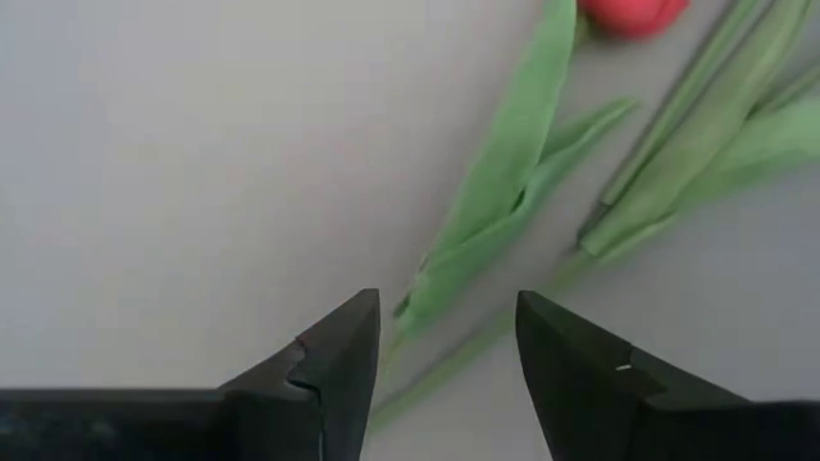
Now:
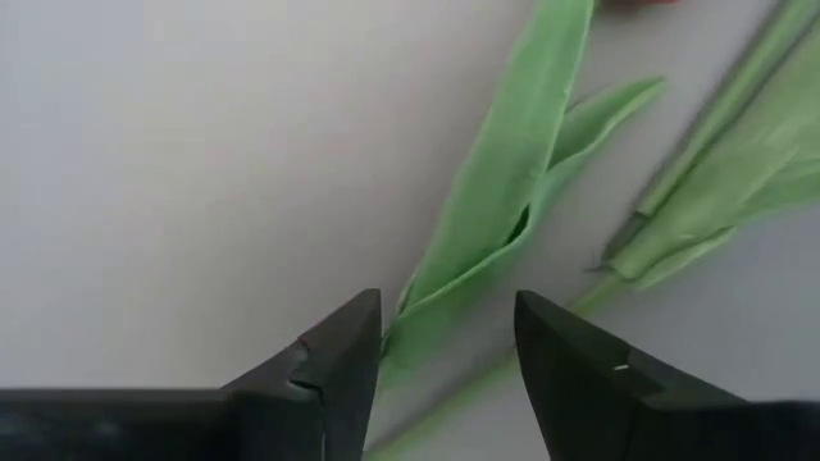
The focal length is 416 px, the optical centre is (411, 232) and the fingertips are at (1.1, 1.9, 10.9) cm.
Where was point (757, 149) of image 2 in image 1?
[689, 150]
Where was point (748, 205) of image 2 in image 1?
[684, 195]
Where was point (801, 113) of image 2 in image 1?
[721, 121]
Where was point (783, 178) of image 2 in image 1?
[707, 173]
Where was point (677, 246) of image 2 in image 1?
[631, 228]
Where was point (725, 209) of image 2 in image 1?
[666, 198]
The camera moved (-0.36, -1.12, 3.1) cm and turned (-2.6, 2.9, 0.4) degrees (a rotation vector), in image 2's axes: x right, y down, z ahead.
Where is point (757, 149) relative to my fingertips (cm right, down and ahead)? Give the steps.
Match in image 1: (689, 150)
Lens distortion: small
Corrected for the turn = (689, 150) rotated by (2.6, -2.9, -0.4) degrees = (661, 131)
Parallax in x = 661 - 757 = -96 px
Pixels from centre = 661 - 411 = 250 px
Depth = (focal length * move right - pixels from centre * move ahead) / parallax = (416 * (-0.36) - 250 * 3.1) / (-96) = (-149.76 - 775) / (-96) = -924.76 / (-96) = 9.6 cm
Right of the camera = (x - centre x) * depth / focal length = (757 - 411) * 9.6 / 416 = 8.0 cm
Down from the camera = (y - centre y) * depth / focal length = (149 - 232) * 9.6 / 416 = -1.9 cm
Offset = (right, down, depth) - fingertips = (8.0, -1.9, 9.6) - (1.1, 1.9, 10.9) = (6.9, -3.8, -1.3) cm
Is that point where the fingertips would close? no
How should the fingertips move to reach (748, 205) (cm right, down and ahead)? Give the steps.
Match in image 1: (684, 195)
Lens distortion: small
Corrected for the turn = (684, 195) rotated by (2.6, -2.9, -0.4) degrees = (656, 176)
Parallax in x = 656 - 748 = -92 px
Pixels from centre = 656 - 411 = 245 px
Depth = (focal length * move right - pixels from centre * move ahead) / parallax = (416 * (-0.36) - 245 * 3.1) / (-92) = (-149.76 - 759.5) / (-92) = -909.26 / (-92) = 9.9 cm
Right of the camera = (x - centre x) * depth / focal length = (748 - 411) * 9.9 / 416 = 8.0 cm
Down from the camera = (y - centre y) * depth / focal length = (205 - 232) * 9.9 / 416 = -0.6 cm
Offset = (right, down, depth) - fingertips = (8.0, -0.6, 9.9) - (1.1, 1.9, 10.9) = (6.9, -2.5, -1.0) cm
Is that point where the fingertips would close? no
